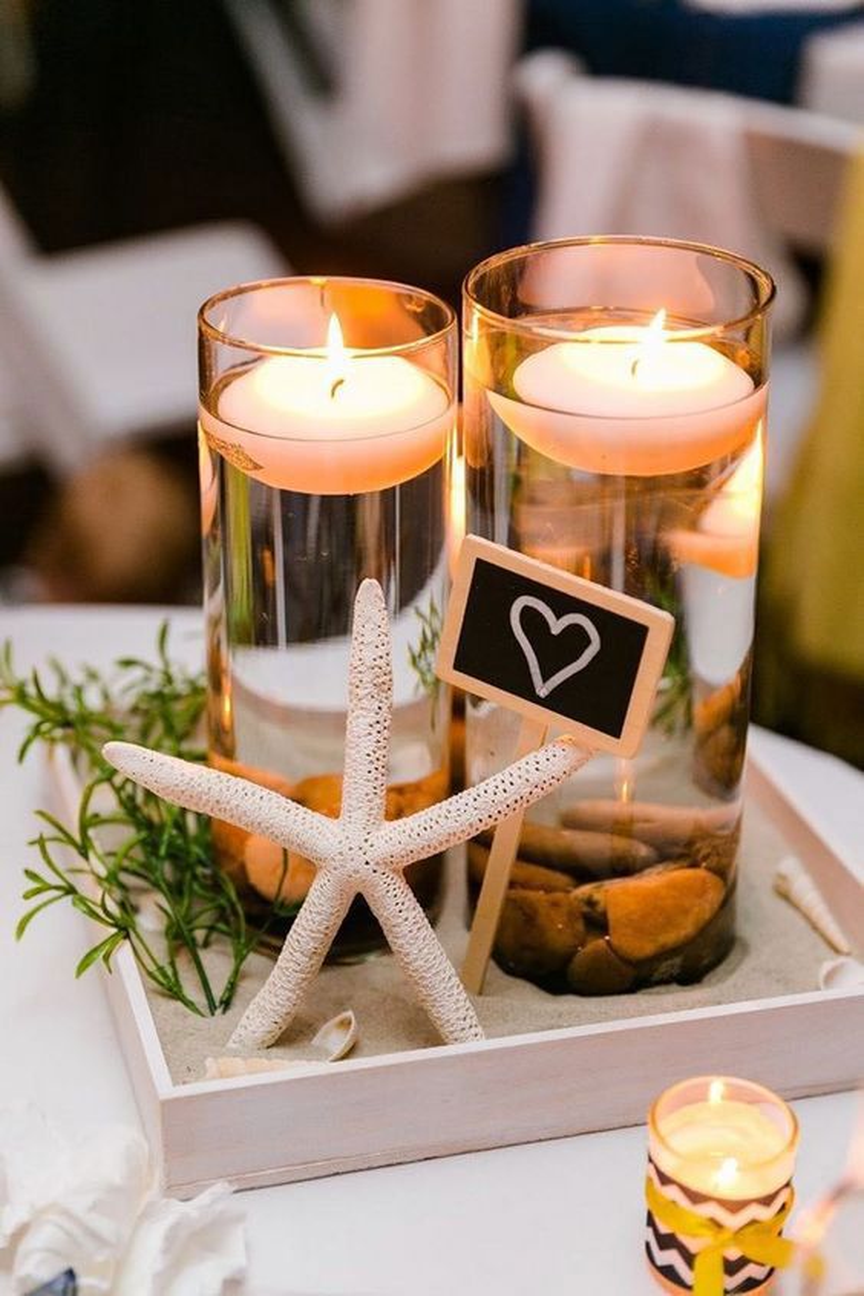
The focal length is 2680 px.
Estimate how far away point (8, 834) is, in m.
0.91
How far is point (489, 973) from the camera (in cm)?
82.5
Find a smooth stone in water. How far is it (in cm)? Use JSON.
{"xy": [582, 850], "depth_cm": 80.5}
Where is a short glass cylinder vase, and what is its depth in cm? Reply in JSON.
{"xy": [653, 526], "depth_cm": 77.9}
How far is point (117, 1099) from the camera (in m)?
0.78
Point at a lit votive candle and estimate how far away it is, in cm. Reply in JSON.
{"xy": [633, 400], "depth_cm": 76.0}
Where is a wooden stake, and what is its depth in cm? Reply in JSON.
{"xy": [497, 877], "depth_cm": 79.3}
